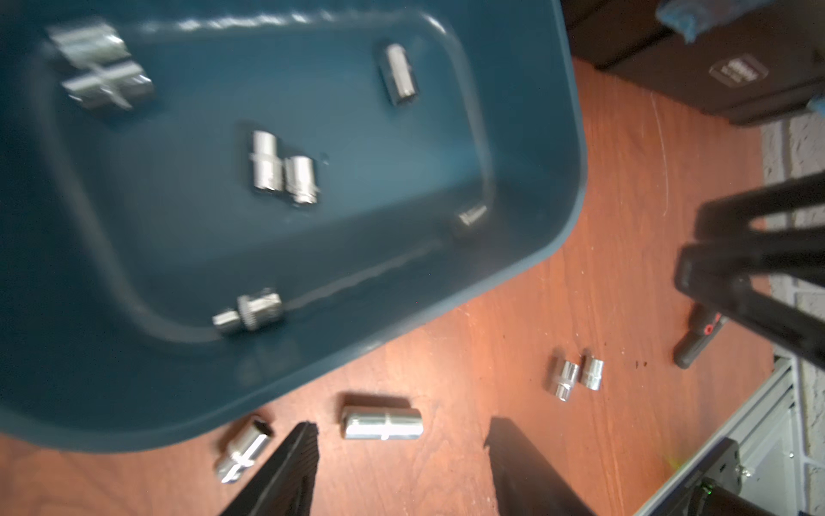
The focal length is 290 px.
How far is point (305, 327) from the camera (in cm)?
13.4
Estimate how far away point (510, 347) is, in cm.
22.3
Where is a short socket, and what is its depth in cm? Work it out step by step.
Location: (256, 434)
Edge pixels: (231, 440), (254, 462)
Span in pixels = √((254 − 231)² + (462 − 440)²) = 32 px
Actual span ≈ 1.5 cm
Depth = focal length × actual span ÷ span in pixels = 290 × 1.5 ÷ 32 = 13.6 cm
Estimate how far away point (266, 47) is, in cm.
14.8
